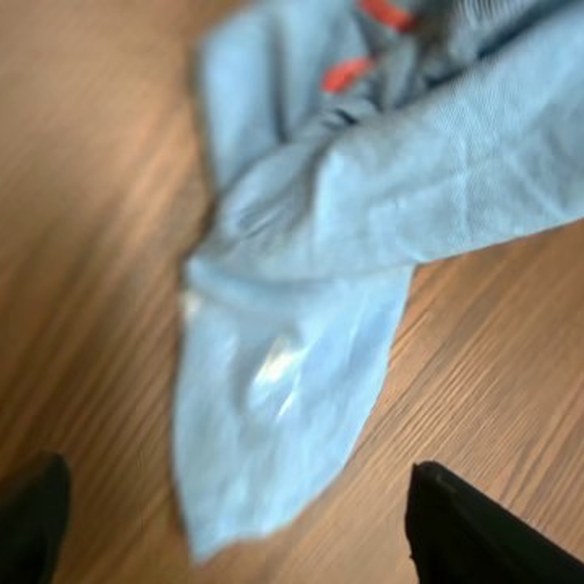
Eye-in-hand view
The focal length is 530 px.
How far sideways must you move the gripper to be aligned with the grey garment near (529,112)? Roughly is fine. Close to 10 centimeters right.
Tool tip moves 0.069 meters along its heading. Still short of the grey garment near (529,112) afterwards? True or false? true
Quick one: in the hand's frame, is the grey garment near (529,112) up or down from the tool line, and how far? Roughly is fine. It's 5 centimeters up in the gripper's frame.
